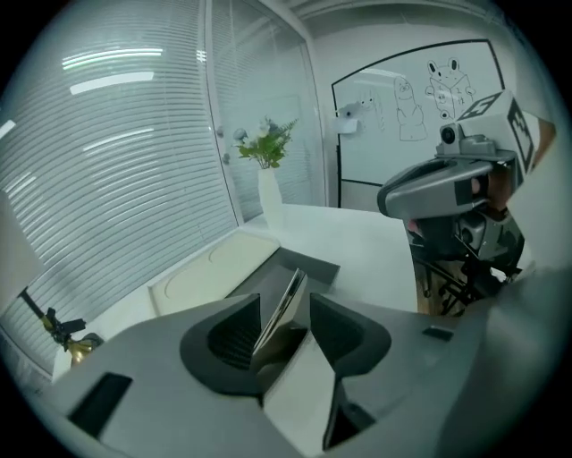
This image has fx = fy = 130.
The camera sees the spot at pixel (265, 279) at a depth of 211 millimetres.
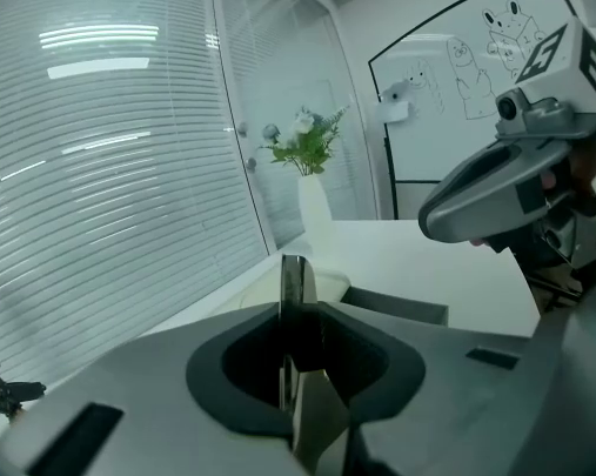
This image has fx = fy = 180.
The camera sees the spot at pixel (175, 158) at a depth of 346 millimetres.
